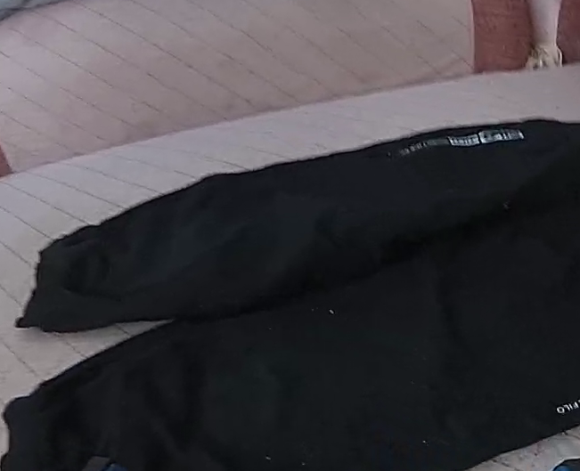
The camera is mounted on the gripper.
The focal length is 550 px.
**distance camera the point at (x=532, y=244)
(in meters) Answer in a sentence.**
The estimated depth of the point at (x=532, y=244) from the camera is 0.375 meters.

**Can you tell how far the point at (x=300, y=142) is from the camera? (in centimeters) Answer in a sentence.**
The point at (x=300, y=142) sits 56.6 centimeters from the camera.

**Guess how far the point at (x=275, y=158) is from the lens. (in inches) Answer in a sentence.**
In camera coordinates, the point at (x=275, y=158) has a depth of 21.3 inches.

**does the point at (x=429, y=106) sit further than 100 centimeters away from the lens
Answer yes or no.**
no

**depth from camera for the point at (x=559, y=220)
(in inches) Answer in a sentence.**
Measured from the camera, the point at (x=559, y=220) is 15.3 inches away.

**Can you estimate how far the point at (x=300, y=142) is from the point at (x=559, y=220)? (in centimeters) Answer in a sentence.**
A string stretched from the point at (x=559, y=220) to the point at (x=300, y=142) would measure 27.7 centimeters.

